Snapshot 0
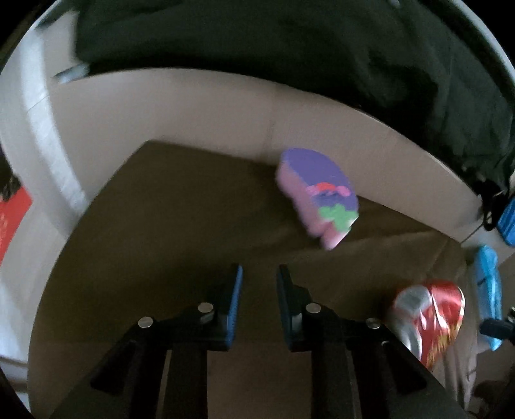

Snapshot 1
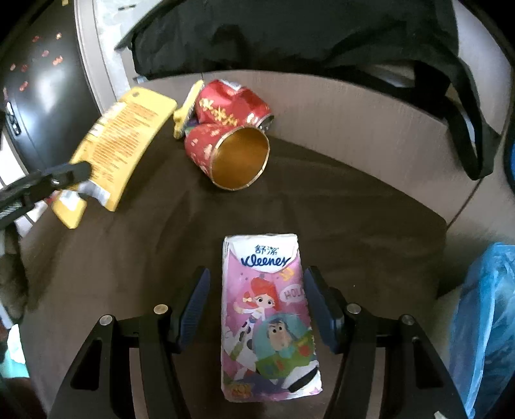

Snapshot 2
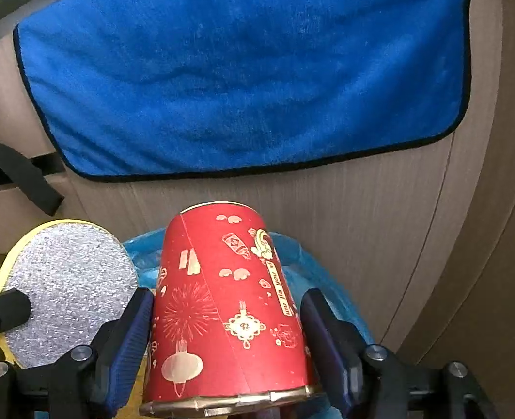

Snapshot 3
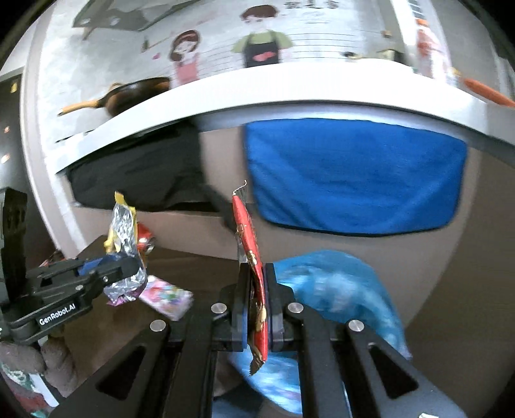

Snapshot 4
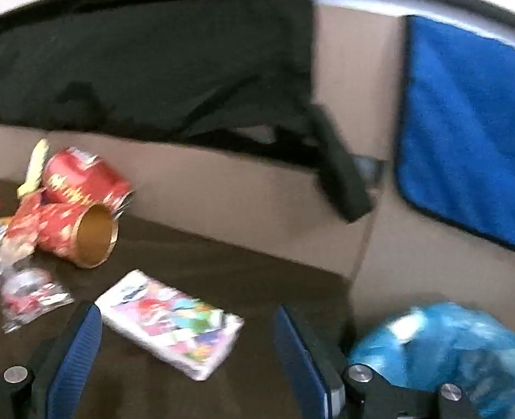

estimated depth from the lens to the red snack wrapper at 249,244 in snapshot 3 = 3.9 inches.
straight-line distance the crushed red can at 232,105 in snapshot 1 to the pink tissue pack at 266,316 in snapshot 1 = 9.5 inches.
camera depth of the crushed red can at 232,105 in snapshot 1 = 8.9 inches.
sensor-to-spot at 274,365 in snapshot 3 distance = 7.7 inches.
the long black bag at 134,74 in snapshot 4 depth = 12.1 inches.
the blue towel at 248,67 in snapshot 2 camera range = 7.2 inches.
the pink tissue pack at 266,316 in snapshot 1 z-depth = 4.0 inches.
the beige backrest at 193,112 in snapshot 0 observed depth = 7.7 inches.
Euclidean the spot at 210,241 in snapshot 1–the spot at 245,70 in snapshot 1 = 9.4 inches.
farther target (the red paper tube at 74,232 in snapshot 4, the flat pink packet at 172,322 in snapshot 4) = The red paper tube.
